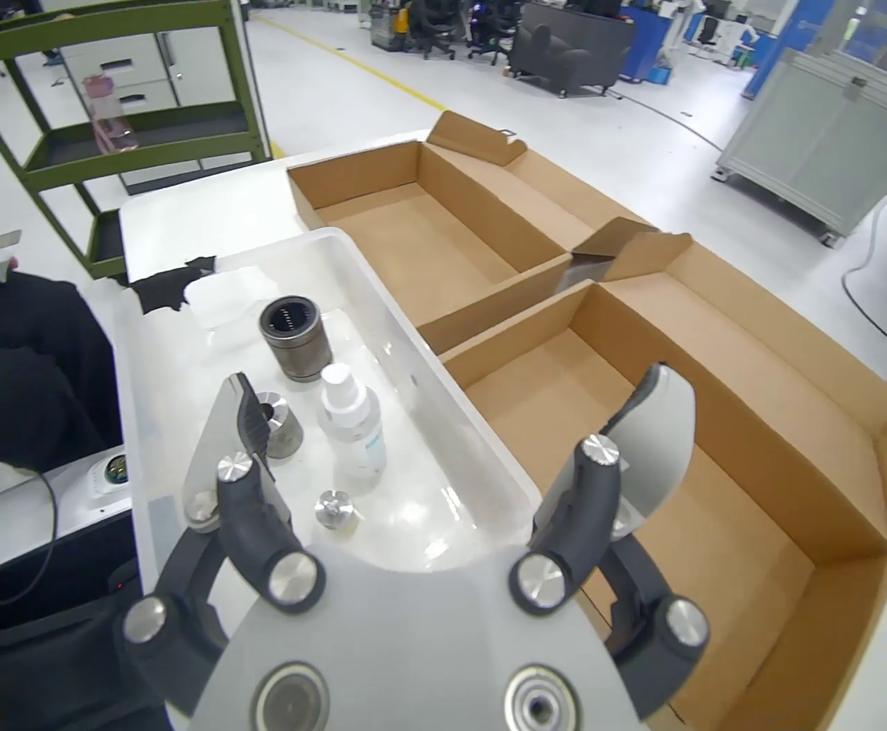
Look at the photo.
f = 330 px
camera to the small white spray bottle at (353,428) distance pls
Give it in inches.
8.0 inches.
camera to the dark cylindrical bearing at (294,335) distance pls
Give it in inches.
10.7 inches.
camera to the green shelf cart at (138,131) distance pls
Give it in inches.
40.8 inches.
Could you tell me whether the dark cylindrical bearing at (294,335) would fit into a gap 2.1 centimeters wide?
No.
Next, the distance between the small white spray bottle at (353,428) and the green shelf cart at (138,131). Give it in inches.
58.6 inches.
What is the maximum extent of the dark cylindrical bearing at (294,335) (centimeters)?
7.9 centimeters.
